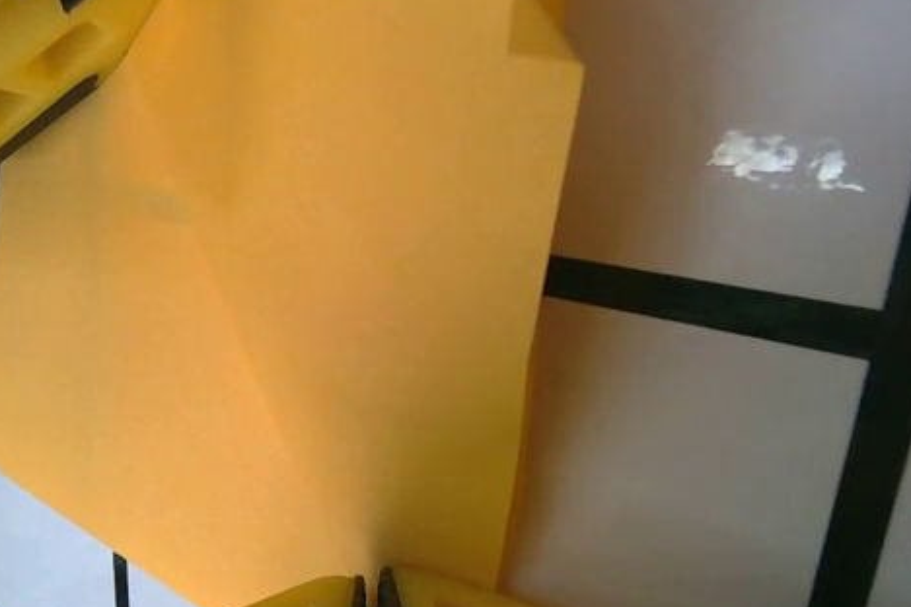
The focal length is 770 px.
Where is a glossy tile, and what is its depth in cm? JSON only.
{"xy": [688, 446], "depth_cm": 6.9}
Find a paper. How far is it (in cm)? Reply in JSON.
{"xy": [269, 261], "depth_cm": 9.1}
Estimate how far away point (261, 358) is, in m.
0.096
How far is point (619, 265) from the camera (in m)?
0.069
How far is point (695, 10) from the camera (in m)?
0.061
